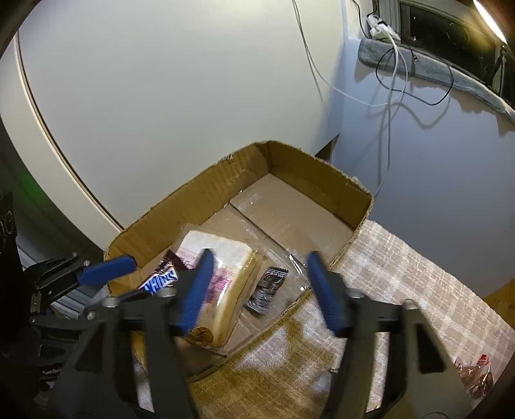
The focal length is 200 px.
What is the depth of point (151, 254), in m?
0.22
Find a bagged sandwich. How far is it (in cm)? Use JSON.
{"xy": [225, 283], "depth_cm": 16.3}
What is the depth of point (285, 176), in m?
0.28
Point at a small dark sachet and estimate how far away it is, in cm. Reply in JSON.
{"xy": [267, 287], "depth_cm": 17.6}
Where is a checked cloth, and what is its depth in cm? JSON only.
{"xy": [402, 273], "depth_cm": 16.9}
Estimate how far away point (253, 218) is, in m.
0.24
